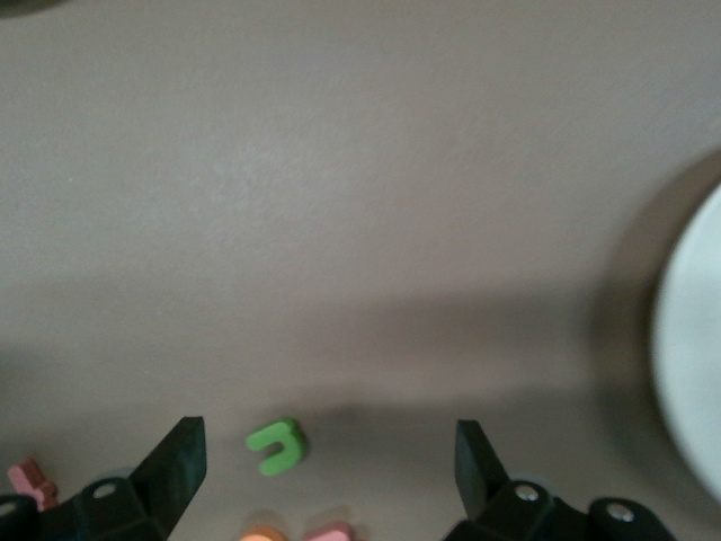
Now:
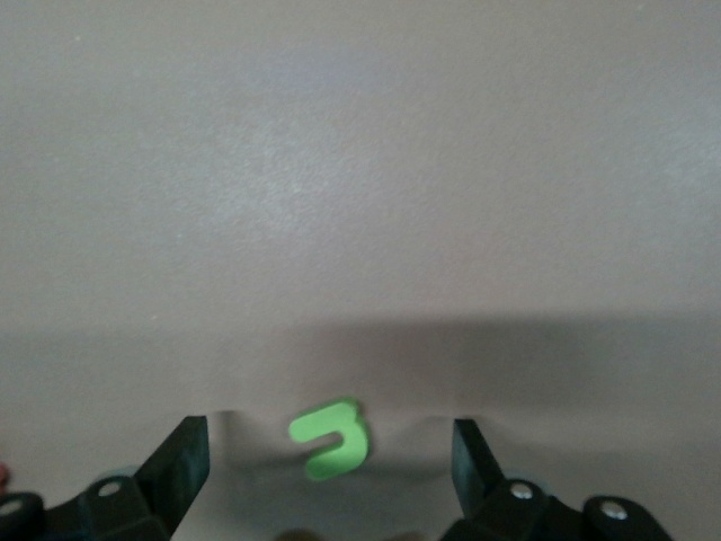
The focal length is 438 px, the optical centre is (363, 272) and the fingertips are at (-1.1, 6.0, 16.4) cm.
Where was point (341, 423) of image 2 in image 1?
[282, 436]
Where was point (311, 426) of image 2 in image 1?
[261, 439]
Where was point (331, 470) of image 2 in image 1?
[278, 467]
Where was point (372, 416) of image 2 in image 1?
[305, 429]
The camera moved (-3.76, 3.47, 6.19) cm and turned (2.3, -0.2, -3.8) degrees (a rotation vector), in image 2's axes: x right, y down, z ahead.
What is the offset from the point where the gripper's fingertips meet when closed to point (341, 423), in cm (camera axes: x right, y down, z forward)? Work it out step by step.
In image 1: (282, 436)
Lens distortion: small
Without the rotation = (282, 436) rotated by (-2.3, 0.2, 3.8) degrees = (271, 450)
Disparity in x = 271 − 341 = -70 px
Pixels from centre = 271 − 363 = -92 px
Depth = (focal length × move right − pixels from centre × move ahead) / disparity = (438 × (-3.76) − (-92) × 6.19) / (-70) = (-1646.88 − (-569.48)) / (-70) = -1077.4 / (-70) = 15.4 cm
Right of the camera = (x − centre x) × depth / focal length = (341 − 363) × 15.4 / 438 = -0.8 cm
Down from the camera = (y − centre y) × depth / focal length = (423 − 272) × 15.4 / 438 = 5.3 cm
From the fingertips = (right, down, depth) − fingertips = (-0.8, 5.3, 15.4) − (-1.1, 6.0, 16.4) = (0.3, -0.7, -1.0) cm
If I closed now, would that point be between the fingertips? yes
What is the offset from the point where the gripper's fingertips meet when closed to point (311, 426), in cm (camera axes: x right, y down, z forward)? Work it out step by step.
In image 1: (261, 439)
Lens distortion: small
Without the rotation = (261, 439) rotated by (-2.3, 0.2, 3.8) degrees = (249, 452)
Disparity in x = 249 − 311 = -62 px
Pixels from centre = 249 − 363 = -114 px
Depth = (focal length × move right − pixels from centre × move ahead) / disparity = (438 × (-3.76) − (-114) × 6.19) / (-62) = (-1646.88 − (-705.66)) / (-62) = -941.22 / (-62) = 15.2 cm
Right of the camera = (x − centre x) × depth / focal length = (311 − 363) × 15.2 / 438 = -1.8 cm
Down from the camera = (y − centre y) × depth / focal length = (426 − 272) × 15.2 / 438 = 5.3 cm
From the fingertips = (right, down, depth) − fingertips = (-1.8, 5.3, 15.2) − (-1.1, 6.0, 16.4) = (-0.7, -0.7, -1.2) cm
If I closed now, would that point be between the fingertips? yes
